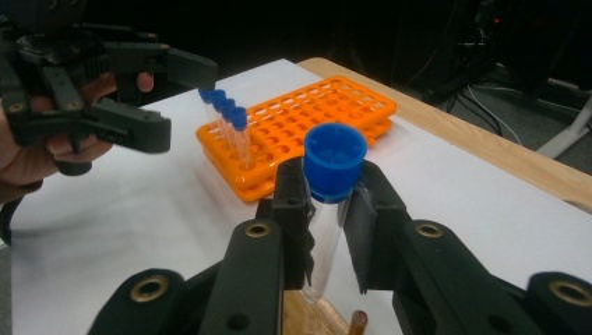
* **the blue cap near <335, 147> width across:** 1.4cm
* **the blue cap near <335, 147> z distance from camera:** 7.3cm
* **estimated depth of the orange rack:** 42.1cm
